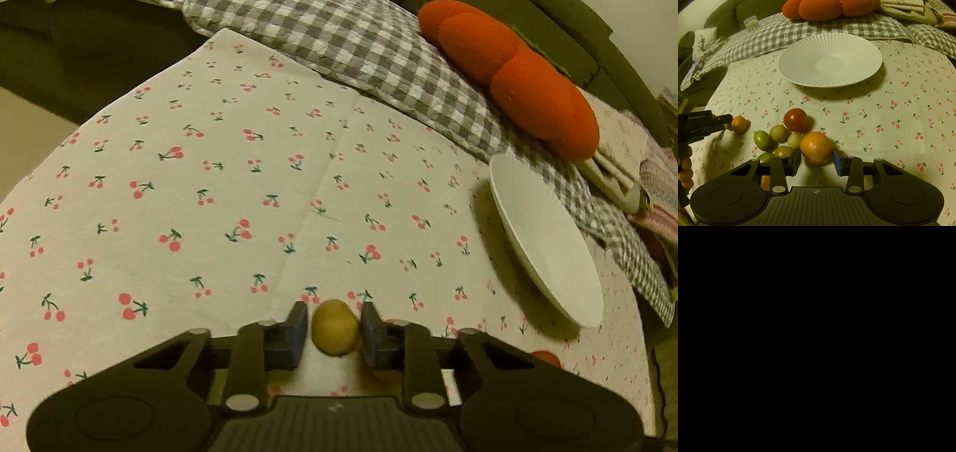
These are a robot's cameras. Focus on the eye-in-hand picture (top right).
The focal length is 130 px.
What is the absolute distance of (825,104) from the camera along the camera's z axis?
220mm

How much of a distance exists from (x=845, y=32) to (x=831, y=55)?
10.9cm

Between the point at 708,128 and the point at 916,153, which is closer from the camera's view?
the point at 916,153

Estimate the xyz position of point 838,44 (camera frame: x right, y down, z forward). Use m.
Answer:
(0.053, -0.190, 0.284)

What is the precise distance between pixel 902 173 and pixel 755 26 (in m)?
0.758

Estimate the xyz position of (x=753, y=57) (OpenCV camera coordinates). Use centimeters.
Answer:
(-24.1, -23.5, 40.1)

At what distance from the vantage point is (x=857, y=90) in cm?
22.1

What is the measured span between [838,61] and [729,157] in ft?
1.033

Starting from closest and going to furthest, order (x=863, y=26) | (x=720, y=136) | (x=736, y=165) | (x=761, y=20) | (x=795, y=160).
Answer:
(x=795, y=160), (x=736, y=165), (x=720, y=136), (x=863, y=26), (x=761, y=20)

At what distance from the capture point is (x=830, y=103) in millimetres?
220

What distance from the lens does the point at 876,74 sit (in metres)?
0.236

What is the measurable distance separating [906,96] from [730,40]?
104.1cm

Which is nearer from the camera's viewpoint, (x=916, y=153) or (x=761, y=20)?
(x=916, y=153)

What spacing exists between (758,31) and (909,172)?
617mm

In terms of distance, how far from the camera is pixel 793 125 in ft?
0.612

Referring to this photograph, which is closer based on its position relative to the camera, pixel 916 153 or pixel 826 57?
pixel 916 153

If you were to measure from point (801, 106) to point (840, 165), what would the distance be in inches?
5.88

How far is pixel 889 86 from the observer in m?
0.213

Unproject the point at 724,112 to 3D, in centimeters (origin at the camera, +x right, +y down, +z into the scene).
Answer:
(-25.5, -2.2, 28.6)

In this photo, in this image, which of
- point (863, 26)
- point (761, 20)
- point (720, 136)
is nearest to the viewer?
point (720, 136)

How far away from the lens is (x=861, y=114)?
7.72 inches

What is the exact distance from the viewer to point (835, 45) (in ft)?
0.938

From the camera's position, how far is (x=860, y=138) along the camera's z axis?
0.177m
